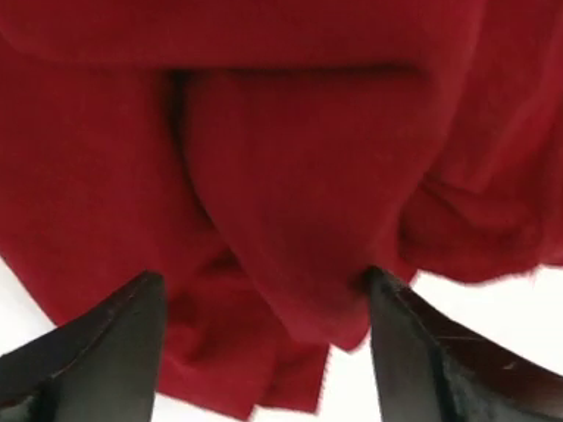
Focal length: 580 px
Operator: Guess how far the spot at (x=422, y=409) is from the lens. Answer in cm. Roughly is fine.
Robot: 10
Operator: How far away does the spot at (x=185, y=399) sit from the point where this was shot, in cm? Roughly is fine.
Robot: 20
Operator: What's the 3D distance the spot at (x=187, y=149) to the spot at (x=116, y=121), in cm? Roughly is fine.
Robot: 2
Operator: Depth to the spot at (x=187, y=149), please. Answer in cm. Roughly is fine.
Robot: 15
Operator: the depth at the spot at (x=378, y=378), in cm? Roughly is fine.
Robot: 13
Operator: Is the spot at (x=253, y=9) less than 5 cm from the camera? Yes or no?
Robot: no
